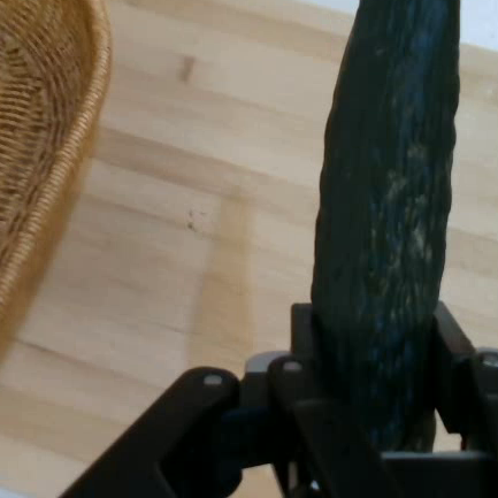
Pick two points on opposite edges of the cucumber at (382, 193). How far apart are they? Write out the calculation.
True span ≈ 3.0 cm
Endpoints: (320, 187), (451, 200)
Apparent span = √((451 - 320)² + (200 - 187)²) = 132 px
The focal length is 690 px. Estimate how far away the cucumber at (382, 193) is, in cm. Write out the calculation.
Distance = focal length · true span / apparent span = 690 · 3.0 / 132 = 15.7 cm
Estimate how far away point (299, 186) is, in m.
0.44
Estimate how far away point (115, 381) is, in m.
0.38
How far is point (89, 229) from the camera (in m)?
0.42
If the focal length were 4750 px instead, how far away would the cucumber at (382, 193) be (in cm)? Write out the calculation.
Distance = focal length · true span / apparent span = 4750 · 3.0 / 132 = 108.0 cm
